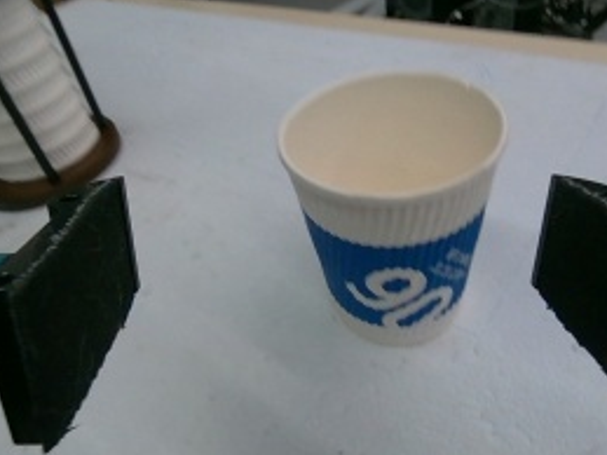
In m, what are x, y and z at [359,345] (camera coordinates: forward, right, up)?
(0.218, 0.024, -0.051)

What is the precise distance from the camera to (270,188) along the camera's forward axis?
31.0cm

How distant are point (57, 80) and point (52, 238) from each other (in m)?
0.293

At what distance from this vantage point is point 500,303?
22.4 cm

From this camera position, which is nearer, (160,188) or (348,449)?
(348,449)

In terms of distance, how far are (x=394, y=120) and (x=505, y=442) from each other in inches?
4.95

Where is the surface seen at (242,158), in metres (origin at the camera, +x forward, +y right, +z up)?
(0.339, -0.041, 0.046)

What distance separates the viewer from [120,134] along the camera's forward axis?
0.391 m

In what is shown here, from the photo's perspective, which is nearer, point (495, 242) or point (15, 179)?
point (495, 242)

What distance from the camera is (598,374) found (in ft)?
0.635

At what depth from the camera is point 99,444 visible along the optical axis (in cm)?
20.2

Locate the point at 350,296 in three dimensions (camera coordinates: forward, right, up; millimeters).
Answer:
(197, 18, -27)

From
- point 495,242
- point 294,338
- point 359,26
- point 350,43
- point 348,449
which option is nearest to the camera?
point 348,449

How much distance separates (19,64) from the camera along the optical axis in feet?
0.982

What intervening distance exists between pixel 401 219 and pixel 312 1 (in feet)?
8.354

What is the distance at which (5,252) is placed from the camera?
0.304 metres

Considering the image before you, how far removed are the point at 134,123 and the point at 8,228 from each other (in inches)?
5.02

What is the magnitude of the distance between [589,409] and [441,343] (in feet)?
0.186

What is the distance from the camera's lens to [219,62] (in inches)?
18.21

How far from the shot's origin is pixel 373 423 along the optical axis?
0.631 feet

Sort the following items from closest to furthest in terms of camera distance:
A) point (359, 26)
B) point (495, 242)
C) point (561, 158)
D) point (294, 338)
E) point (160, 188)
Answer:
1. point (294, 338)
2. point (495, 242)
3. point (561, 158)
4. point (160, 188)
5. point (359, 26)

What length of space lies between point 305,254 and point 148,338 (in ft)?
0.286

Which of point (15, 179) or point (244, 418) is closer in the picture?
point (244, 418)
